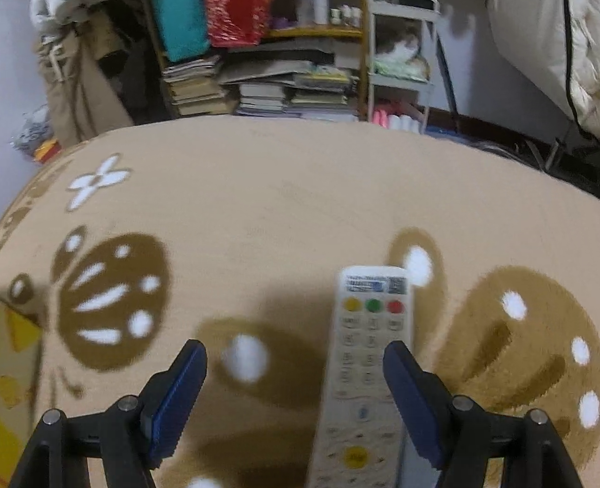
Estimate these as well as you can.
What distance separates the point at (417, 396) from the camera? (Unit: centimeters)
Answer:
7.6 centimeters
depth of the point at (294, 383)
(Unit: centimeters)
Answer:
14.1 centimeters
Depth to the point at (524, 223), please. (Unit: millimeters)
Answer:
199 millimeters
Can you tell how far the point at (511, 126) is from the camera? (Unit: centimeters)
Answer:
94.8 centimeters
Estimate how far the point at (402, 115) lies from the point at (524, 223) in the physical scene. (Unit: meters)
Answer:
0.822 meters
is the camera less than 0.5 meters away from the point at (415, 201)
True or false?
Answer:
True
